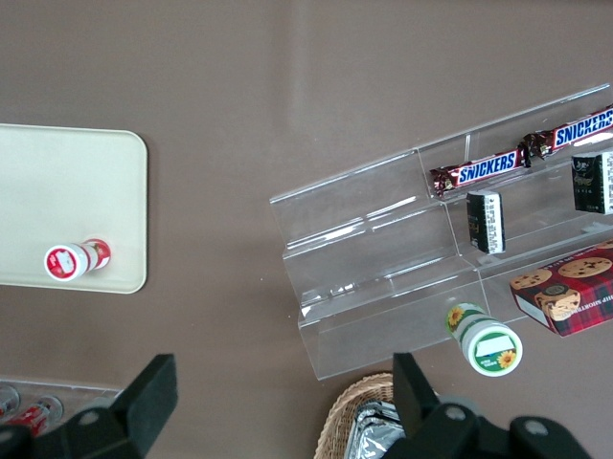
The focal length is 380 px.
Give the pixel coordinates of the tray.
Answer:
(57,172)

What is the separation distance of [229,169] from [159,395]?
1.602 ft

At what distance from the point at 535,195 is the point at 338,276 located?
1.054 feet

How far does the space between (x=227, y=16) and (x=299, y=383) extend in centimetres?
58.3

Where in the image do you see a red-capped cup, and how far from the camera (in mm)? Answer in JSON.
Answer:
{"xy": [73, 260], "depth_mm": 529}

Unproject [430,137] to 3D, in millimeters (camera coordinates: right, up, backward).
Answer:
(176, 134, -566)

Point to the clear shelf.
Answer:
(401, 257)

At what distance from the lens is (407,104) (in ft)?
1.845

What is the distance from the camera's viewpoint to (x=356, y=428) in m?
0.572

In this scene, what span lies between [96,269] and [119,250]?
49 millimetres

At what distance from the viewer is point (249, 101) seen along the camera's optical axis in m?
0.571

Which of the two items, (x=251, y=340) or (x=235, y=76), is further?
(x=251, y=340)

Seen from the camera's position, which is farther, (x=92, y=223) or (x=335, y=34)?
(x=92, y=223)

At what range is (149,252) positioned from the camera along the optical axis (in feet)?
2.008

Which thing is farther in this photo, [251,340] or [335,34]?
[251,340]

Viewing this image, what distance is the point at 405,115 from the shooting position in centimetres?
56.4

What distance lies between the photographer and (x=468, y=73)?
55.5 centimetres

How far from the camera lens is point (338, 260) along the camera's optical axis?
0.596m

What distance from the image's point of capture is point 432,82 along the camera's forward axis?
1.829ft

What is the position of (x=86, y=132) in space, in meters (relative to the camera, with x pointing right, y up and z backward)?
(-0.349, 0.146, -0.592)
